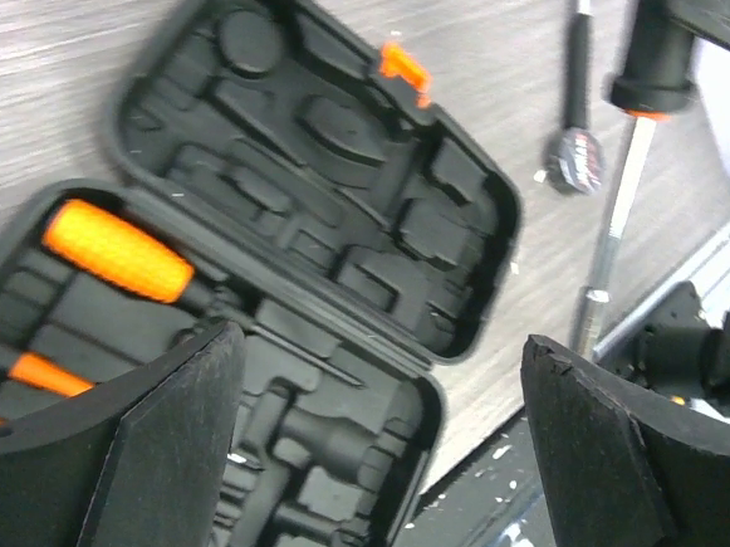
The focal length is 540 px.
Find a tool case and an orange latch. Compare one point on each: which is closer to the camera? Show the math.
Tool case: pixel (313, 198), depth ≈ 33.2 cm
Orange latch: pixel (398, 66), depth ≈ 37.2 cm
Depths: 33.2 < 37.2
Closer to the camera: tool case
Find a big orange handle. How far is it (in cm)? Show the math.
Location: (102, 244)
Edges: (105, 280), (132, 226)
Size in the image = sqrt((132 - 105)^2 + (280 - 226)^2) = 60 px
Actual size ≈ 2.8 cm
Distance = focal length * actual size / size in the image = 540 * 2.8 / 60 = 25.2 cm
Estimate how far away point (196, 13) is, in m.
0.29
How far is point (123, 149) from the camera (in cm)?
25.7
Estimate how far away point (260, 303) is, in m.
0.29
